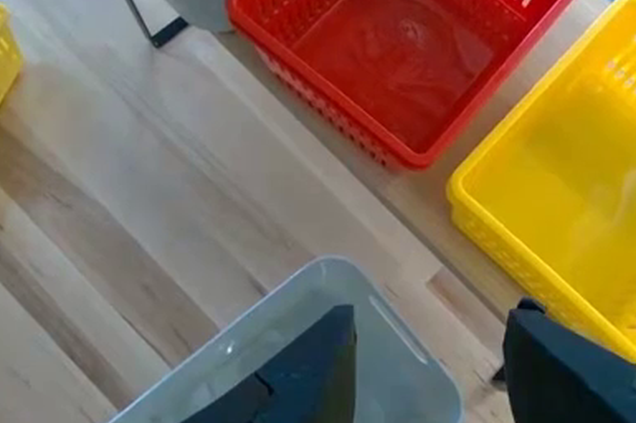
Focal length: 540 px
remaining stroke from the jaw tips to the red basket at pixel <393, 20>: 28 cm
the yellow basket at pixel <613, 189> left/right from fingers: 12 cm right
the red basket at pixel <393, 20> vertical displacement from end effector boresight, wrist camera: 6 cm up
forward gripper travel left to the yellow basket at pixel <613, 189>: 20 cm
